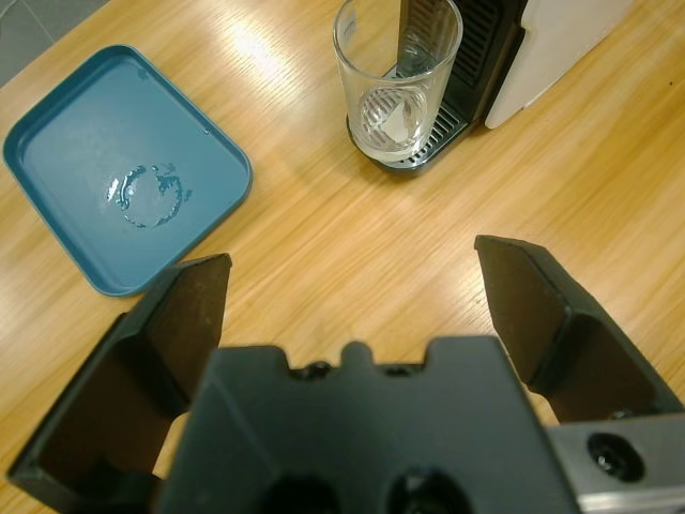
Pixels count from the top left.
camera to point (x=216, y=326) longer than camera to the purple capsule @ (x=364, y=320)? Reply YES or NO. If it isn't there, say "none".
none
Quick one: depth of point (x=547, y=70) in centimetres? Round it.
24
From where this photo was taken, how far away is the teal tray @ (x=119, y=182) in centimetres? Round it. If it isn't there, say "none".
29
